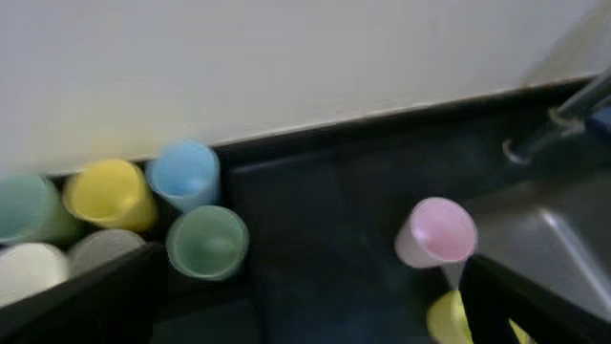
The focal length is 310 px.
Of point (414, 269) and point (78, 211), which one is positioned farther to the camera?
point (414, 269)

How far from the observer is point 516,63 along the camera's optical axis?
0.462 meters

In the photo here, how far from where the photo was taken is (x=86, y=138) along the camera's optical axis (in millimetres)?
334

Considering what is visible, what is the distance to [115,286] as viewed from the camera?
0.078 m

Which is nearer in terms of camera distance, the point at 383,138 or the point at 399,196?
the point at 399,196

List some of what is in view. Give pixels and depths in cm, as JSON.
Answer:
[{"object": "pink cup", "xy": [436, 232], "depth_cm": 38.8}]

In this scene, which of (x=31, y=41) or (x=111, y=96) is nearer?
(x=31, y=41)

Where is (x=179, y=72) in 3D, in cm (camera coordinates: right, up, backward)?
(-11.4, 9.7, -29.6)

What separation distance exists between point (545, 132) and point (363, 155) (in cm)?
26.0

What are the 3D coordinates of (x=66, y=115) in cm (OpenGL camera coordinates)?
(-22.8, 5.7, -30.1)

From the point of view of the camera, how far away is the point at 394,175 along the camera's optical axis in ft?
1.559

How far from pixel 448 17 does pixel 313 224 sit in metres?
0.292

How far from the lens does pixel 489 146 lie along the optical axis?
53.3cm

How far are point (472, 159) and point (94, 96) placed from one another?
0.534 metres

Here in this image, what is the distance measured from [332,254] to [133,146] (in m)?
0.280

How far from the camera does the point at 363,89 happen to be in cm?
40.5

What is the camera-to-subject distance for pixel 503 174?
50.8cm

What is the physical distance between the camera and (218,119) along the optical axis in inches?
14.63
